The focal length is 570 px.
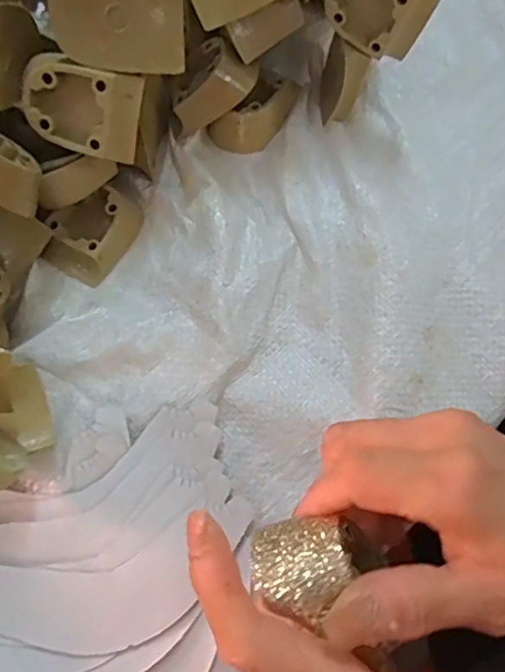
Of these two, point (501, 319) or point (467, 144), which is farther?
point (467, 144)

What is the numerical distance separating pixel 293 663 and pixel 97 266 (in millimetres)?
220

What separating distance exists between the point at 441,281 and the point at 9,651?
0.270 m

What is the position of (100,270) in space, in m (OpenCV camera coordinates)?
(-0.081, -0.034, 0.308)

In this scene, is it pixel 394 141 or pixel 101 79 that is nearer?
pixel 101 79

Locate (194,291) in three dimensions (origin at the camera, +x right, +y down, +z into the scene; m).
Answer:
(-0.030, -0.022, 0.293)

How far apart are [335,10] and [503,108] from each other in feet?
0.393

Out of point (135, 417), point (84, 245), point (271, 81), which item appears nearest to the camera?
point (135, 417)

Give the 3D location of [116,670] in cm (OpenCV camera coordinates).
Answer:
(-5.8, 14.4, 23.4)

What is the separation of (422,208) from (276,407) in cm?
13.6

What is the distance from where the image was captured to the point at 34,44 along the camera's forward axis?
28.5 centimetres

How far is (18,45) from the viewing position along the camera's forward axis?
0.280 metres

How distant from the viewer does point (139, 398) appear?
0.279m

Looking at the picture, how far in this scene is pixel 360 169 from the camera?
318mm

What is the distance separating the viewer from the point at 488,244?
1.015 feet

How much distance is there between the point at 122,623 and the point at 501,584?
0.161m

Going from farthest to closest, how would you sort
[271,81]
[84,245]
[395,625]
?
[271,81] > [84,245] > [395,625]

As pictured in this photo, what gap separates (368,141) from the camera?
1.091 feet

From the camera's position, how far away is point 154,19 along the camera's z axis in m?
0.270

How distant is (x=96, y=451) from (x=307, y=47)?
0.265 m

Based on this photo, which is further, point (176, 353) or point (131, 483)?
point (176, 353)

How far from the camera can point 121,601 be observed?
0.243 meters

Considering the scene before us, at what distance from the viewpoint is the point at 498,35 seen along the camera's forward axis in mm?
358
